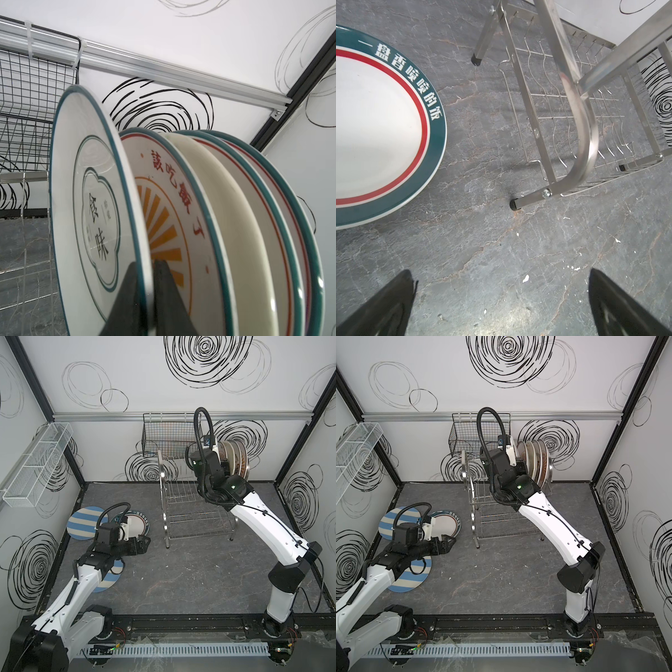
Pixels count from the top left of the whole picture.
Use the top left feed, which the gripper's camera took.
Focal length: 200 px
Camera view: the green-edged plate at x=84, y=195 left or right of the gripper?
left
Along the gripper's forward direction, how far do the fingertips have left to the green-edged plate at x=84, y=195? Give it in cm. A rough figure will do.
~7 centimeters
